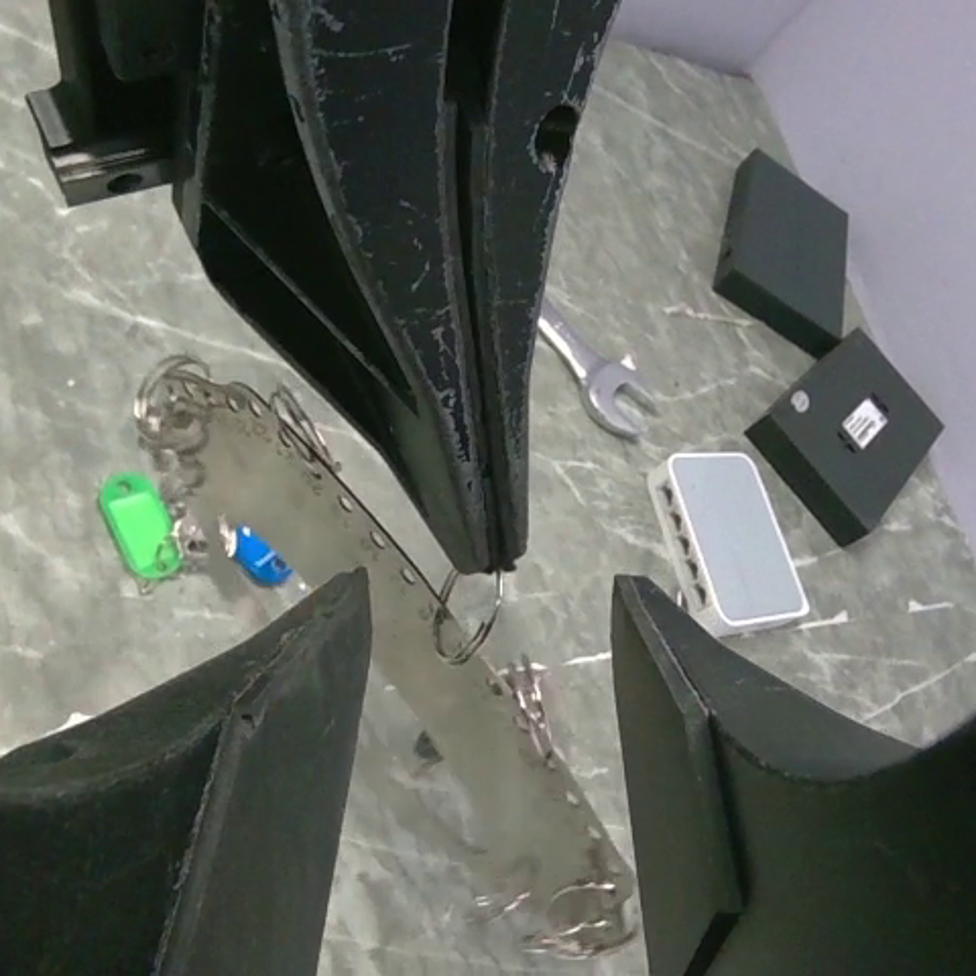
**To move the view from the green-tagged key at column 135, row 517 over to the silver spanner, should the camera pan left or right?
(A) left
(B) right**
(B) right

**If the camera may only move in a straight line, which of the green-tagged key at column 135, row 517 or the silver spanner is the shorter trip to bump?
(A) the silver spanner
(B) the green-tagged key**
(B) the green-tagged key

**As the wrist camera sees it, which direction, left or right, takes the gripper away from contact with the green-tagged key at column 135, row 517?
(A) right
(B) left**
(A) right

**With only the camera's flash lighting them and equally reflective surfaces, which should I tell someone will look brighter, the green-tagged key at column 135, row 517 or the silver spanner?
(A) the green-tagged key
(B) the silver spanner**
(A) the green-tagged key

